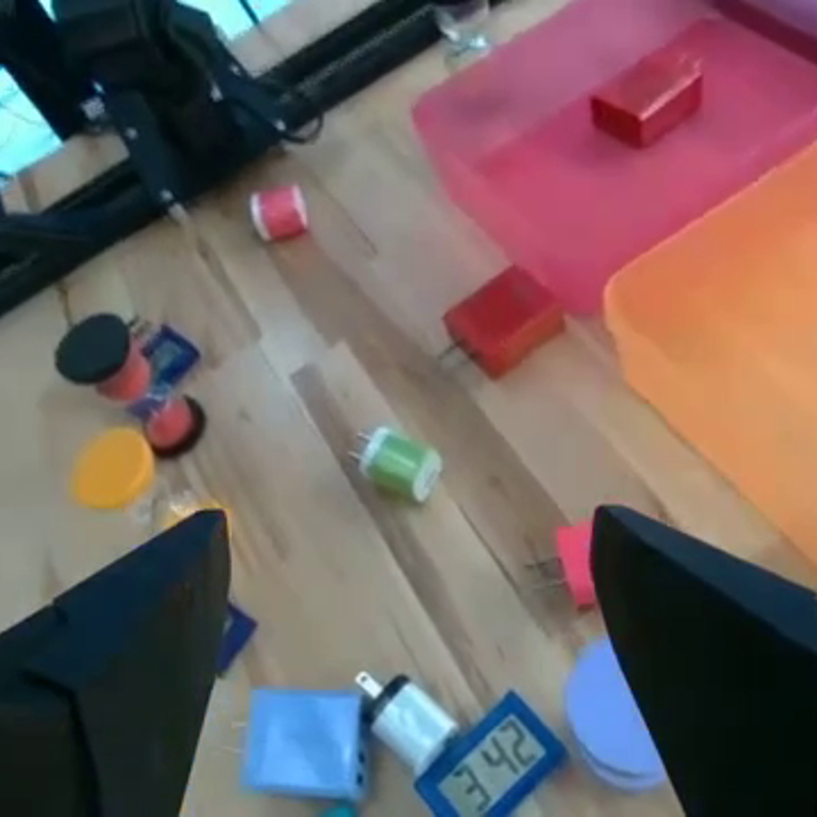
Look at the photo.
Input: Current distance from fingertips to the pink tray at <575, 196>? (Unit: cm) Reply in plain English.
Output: Approximately 43.4 centimeters.
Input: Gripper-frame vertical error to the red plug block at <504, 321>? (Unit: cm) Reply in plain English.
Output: You'd move 4.7 centimeters down.
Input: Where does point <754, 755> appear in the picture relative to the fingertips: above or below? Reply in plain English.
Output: In the picture, point <754, 755> is below the fingertips.
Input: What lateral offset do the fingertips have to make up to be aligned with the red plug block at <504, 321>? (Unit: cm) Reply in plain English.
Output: Around 7.6 centimeters to the right.
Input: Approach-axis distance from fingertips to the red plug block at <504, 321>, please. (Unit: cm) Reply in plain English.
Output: About 32.1 centimeters, forward only.
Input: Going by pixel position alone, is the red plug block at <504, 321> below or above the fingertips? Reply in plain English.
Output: In the picture, the red plug block at <504, 321> is above the fingertips.
